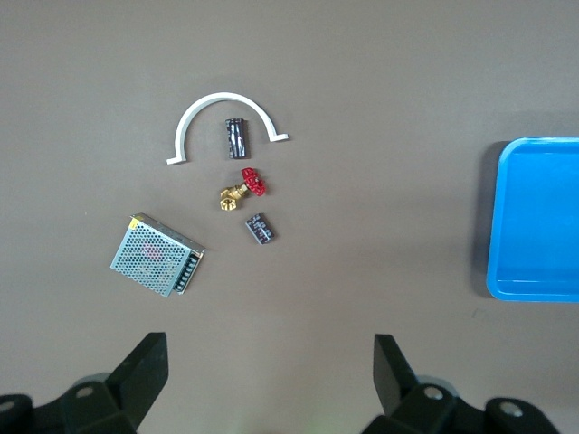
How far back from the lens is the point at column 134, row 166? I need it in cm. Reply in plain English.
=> From the viewpoint of this photo, the point at column 134, row 166 is 59.5cm away.
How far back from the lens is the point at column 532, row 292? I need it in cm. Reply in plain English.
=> From the viewpoint of this photo, the point at column 532, row 292 is 57.4cm away.
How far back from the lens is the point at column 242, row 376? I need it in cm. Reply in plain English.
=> From the viewpoint of this photo, the point at column 242, row 376 is 65.6cm away.
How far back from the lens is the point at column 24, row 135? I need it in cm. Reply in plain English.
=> From the viewpoint of this photo, the point at column 24, row 135 is 59.2cm away.
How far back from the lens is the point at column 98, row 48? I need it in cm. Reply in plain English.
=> From the viewpoint of this photo, the point at column 98, row 48 is 56.3cm away.
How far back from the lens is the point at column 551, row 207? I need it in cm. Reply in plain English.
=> From the viewpoint of this photo, the point at column 551, row 207 is 57.2cm away.
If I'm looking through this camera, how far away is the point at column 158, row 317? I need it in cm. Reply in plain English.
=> The point at column 158, row 317 appears at a camera distance of 64.3cm.
